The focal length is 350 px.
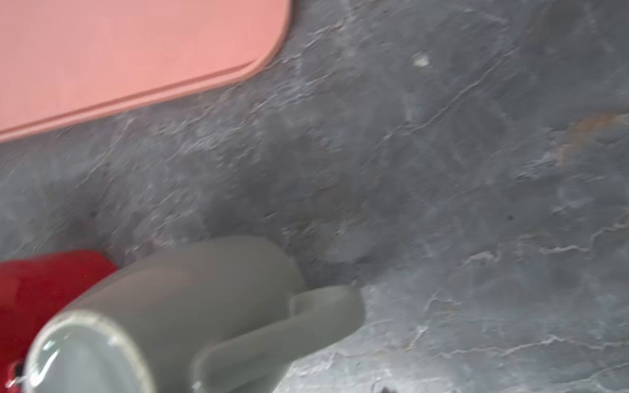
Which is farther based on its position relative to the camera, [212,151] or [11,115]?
[11,115]

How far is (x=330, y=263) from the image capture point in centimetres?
18.4

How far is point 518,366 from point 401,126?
4.57 inches

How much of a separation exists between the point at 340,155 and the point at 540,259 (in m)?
0.101

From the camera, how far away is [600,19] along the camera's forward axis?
0.521 ft

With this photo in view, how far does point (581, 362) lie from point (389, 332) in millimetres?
80

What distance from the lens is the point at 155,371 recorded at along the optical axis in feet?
0.315

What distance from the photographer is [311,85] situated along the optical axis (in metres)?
0.190

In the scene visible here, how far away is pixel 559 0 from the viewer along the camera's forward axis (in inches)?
6.41

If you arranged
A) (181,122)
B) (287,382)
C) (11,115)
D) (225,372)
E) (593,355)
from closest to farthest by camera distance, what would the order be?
(225,372)
(593,355)
(287,382)
(181,122)
(11,115)

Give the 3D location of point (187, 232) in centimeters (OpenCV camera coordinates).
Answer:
(-7.7, 2.1, 20.7)

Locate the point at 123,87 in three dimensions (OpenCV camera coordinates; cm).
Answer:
(-12.0, -6.3, 21.8)

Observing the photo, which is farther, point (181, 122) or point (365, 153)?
point (181, 122)

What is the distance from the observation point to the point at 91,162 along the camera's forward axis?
227 millimetres

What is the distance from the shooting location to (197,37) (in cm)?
20.5

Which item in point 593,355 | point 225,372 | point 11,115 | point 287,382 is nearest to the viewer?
point 225,372

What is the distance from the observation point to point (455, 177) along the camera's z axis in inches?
6.72

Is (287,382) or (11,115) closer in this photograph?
(287,382)

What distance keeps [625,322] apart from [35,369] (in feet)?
0.734

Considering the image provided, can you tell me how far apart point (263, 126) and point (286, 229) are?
0.180ft

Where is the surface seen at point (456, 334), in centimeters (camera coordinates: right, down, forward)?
(6.7, 6.1, 16.8)

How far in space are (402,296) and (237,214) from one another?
0.097m

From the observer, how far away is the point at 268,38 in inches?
7.61
